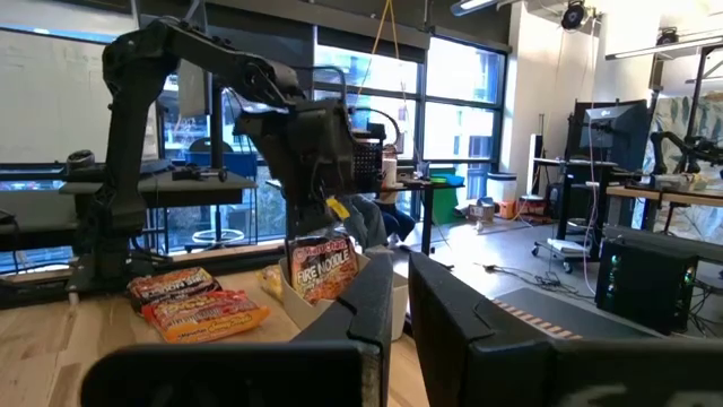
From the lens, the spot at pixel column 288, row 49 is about 3.76 m away.
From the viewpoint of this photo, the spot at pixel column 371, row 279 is 0.08 m away.
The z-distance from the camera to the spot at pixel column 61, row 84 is 2.37 m.
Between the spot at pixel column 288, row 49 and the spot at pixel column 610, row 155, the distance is 3.30 m.
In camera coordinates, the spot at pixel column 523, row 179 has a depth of 5.62 m.
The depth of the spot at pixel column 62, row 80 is 2.37 m.
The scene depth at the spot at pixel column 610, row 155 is 3.38 m.
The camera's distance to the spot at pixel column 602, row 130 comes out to 3.43 m.
